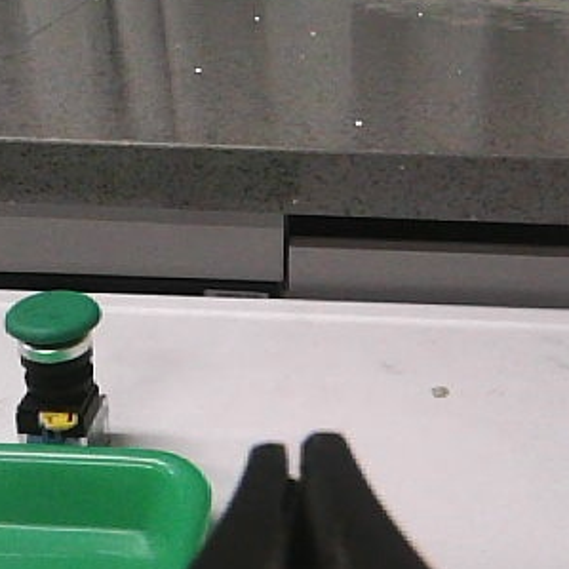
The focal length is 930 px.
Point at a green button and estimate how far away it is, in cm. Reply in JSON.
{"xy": [48, 318], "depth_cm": 38.1}
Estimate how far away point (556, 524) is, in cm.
38.6
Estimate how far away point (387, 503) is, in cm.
39.6
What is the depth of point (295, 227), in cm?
54.8
